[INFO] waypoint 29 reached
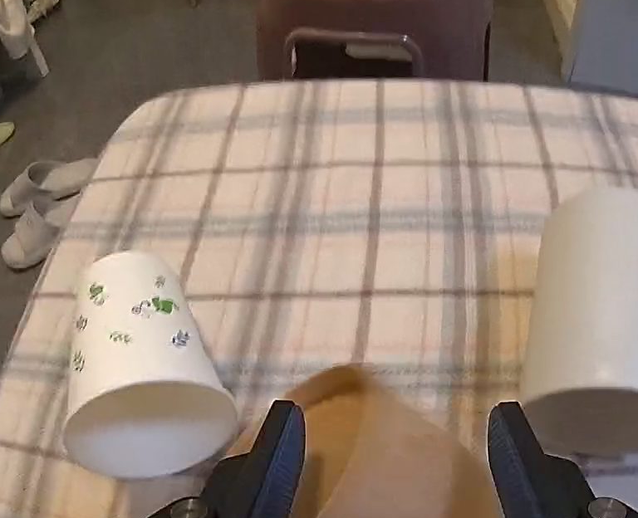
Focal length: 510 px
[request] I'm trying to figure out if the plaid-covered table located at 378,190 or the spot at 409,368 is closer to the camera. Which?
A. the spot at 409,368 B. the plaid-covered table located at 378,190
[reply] A.
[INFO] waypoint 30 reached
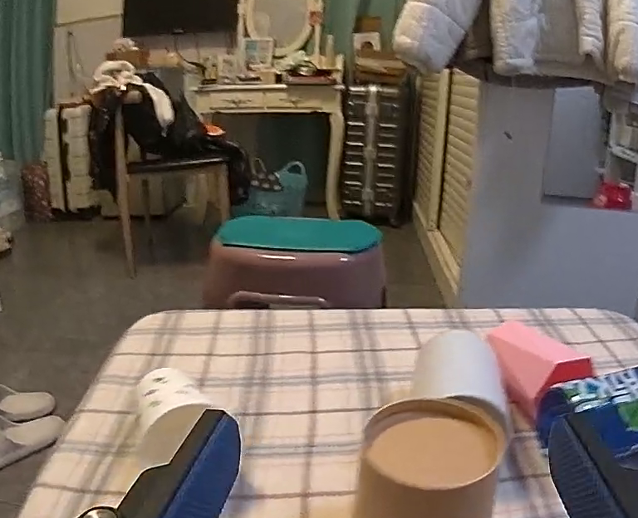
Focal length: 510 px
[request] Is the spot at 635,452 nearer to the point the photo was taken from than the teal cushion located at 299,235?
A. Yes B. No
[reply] A.
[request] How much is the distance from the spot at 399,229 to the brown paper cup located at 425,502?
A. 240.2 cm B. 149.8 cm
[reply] A.
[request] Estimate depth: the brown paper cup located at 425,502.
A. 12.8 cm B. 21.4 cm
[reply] B.
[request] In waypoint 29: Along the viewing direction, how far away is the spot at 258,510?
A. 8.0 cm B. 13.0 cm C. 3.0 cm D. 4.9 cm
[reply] A.
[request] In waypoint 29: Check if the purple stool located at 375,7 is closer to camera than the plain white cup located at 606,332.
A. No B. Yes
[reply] A.
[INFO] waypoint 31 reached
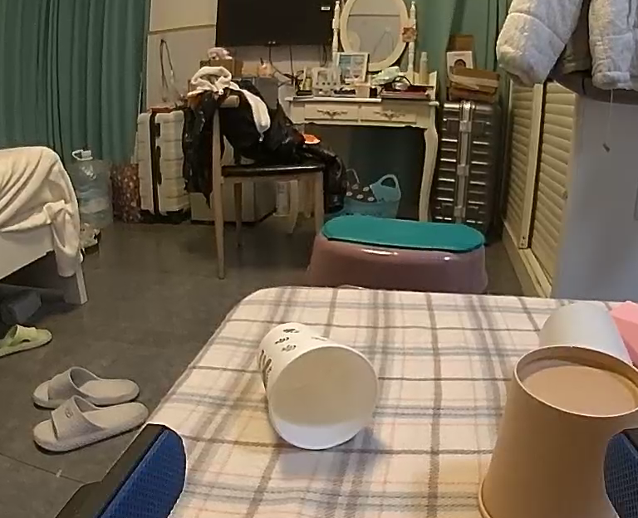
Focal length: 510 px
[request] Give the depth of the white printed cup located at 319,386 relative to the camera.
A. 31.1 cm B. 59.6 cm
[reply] A.
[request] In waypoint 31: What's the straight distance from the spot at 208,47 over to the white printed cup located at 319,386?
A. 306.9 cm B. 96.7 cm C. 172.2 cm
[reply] A.
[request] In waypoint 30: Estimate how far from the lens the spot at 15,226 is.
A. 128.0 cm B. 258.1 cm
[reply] B.
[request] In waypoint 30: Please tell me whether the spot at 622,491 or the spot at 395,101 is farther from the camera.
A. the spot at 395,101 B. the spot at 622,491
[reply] A.
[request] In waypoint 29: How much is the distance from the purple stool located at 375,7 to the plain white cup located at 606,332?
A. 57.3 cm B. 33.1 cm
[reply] A.
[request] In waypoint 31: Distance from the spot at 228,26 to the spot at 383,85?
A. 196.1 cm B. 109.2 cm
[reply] B.
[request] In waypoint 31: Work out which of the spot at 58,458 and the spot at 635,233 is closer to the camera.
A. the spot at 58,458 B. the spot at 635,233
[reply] A.
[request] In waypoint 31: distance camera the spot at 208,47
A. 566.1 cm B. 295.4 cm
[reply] B.
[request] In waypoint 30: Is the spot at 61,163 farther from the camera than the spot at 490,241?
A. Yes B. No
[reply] A.
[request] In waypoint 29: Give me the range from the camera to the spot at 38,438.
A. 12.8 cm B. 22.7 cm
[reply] B.
